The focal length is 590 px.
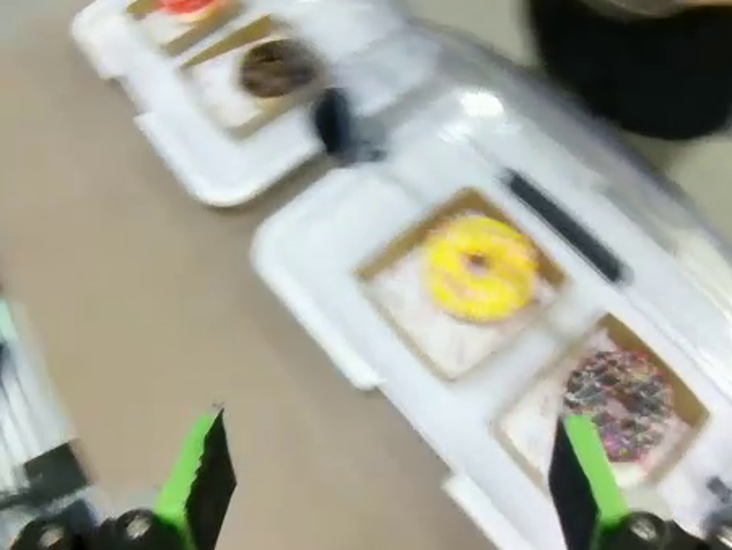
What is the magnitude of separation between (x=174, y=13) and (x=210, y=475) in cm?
71.9

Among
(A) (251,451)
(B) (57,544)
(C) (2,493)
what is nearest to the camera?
(B) (57,544)

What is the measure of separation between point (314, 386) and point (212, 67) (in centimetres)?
39.2

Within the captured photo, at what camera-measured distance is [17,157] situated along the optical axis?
65.8 centimetres

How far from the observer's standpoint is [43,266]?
0.583 meters

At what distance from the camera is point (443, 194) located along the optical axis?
0.557 m

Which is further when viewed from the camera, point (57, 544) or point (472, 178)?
point (472, 178)

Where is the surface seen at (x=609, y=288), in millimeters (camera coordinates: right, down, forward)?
(218, 13, 500)

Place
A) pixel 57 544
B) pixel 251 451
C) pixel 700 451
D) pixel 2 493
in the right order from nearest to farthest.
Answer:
pixel 57 544, pixel 700 451, pixel 251 451, pixel 2 493

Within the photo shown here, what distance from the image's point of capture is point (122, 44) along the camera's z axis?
0.698 m

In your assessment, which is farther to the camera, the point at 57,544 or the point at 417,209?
the point at 417,209

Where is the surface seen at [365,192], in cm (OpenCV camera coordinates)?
(-0.1, -7.9, 56.2)

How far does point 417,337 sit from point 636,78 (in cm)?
47.9

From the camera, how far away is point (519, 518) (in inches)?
16.70

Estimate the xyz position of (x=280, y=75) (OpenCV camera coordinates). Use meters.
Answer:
(-0.093, -0.217, 0.616)

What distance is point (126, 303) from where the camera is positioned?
553mm

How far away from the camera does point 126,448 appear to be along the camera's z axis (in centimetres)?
49.3

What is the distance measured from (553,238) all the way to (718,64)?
0.361 m

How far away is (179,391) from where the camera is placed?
511mm

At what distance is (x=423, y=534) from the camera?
0.440 metres

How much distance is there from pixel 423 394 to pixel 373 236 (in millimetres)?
154

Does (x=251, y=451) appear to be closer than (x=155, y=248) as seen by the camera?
Yes

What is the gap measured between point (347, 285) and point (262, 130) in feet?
0.652
